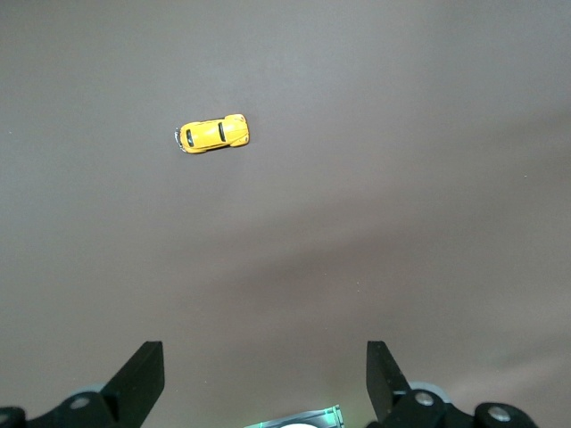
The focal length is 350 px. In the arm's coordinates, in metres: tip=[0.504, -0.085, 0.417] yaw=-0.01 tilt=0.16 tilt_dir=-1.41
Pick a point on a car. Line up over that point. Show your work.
Car: at (212, 134)
Spot straight below the gripper: (274, 192)
Gap right in the image ≈ -0.091 m
Gap up in the image ≈ 0.096 m
Image right, in the arm's axes = (cos(yaw), sin(yaw)) = (cos(-0.01), sin(-0.01)) = (1.000, -0.010)
Image up, in the arm's axes = (-sin(yaw), cos(yaw)) = (0.010, 1.000)
Move = gap right · image right + gap up · image up = -0.091 · (1.000, -0.010) + 0.096 · (0.010, 1.000) = (-0.090, 0.097) m
Target = tip + move = (0.504, -0.085) + (-0.090, 0.097) = (0.414, 0.012) m
Length of the move = √((-0.090)² + 0.097²) = 0.132 m
Already lined up (within 0.02 m)? 0.132 ≥ 0.02, so no
